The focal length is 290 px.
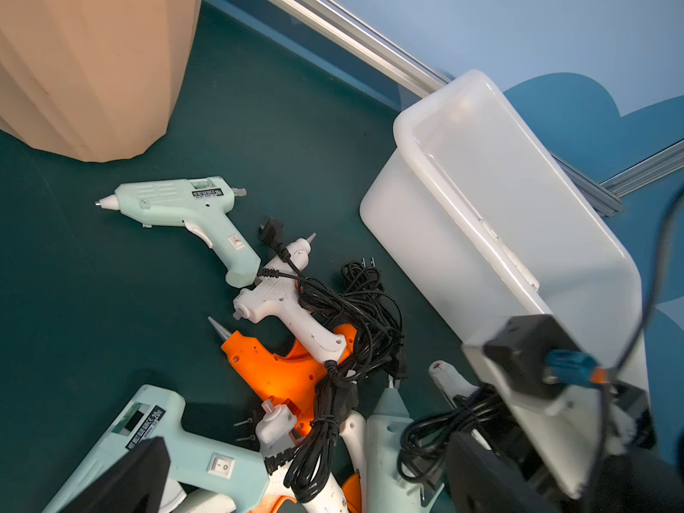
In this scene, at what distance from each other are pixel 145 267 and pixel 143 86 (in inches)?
4.95

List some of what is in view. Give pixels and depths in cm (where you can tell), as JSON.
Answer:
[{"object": "orange gun", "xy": [273, 369], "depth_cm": 22.6}, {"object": "small mint gun", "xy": [179, 204], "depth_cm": 23.4}, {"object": "white glue gun", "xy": [446, 377]}]

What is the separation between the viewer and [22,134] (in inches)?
7.57

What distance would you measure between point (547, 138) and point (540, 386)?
2.089 ft

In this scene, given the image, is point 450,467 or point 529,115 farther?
point 529,115

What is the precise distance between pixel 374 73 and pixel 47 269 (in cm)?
48.1

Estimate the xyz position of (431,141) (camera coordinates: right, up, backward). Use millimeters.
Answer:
(146, 179, -520)

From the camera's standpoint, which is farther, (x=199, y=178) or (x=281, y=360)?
(x=199, y=178)

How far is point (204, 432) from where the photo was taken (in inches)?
8.01

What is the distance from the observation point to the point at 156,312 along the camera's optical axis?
216 mm

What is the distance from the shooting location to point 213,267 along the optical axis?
25.5 cm

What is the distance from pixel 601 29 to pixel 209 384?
2.251 feet

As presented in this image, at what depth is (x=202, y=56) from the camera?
34.2 cm

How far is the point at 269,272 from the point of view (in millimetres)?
251

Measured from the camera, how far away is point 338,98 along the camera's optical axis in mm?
455

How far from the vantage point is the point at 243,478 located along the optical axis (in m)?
0.16

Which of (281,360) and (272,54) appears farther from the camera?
(272,54)

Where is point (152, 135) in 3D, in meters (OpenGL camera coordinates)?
(-0.170, 0.100, -0.246)
